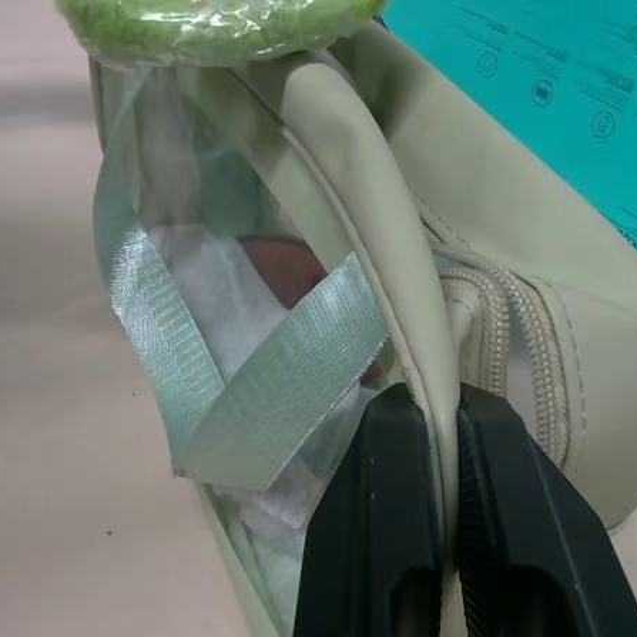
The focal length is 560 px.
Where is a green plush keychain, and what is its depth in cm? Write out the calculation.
Position in the image: (121, 32)
Endpoints: (74, 33), (345, 33)
Size in pixels = 345 - 74 = 271 px
Physical size ≈ 5.0 cm
Depth = focal length × physical size / size in pixels = 560 × 5.0 / 271 = 10.3 cm
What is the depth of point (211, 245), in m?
0.174
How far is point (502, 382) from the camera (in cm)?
10.1
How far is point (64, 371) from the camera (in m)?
0.238
